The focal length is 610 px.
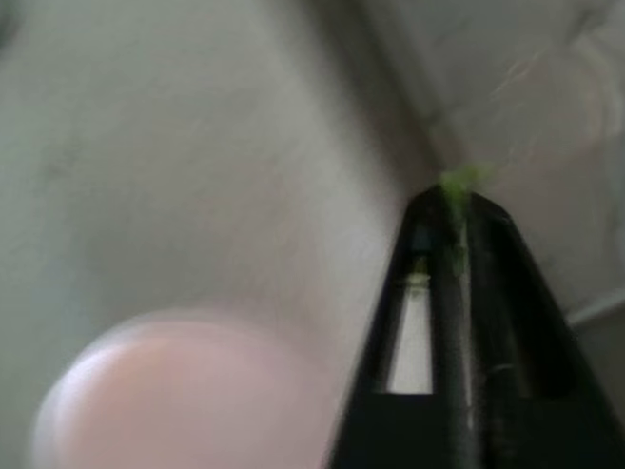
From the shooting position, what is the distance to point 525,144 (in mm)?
428

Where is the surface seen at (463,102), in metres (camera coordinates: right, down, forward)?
(0.109, -0.095, 0.431)

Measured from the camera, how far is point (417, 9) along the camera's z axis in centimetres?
42.6

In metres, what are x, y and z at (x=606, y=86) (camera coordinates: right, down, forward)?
(0.206, -0.104, 0.406)

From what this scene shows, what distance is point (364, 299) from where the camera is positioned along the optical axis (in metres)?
0.255

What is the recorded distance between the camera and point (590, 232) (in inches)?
16.86

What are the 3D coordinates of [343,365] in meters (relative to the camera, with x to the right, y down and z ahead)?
(0.014, 0.056, 0.263)

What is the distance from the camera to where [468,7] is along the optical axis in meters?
0.419

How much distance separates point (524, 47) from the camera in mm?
415

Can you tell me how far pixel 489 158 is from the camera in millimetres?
436

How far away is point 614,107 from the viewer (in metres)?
0.409

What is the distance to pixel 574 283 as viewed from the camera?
0.439 m
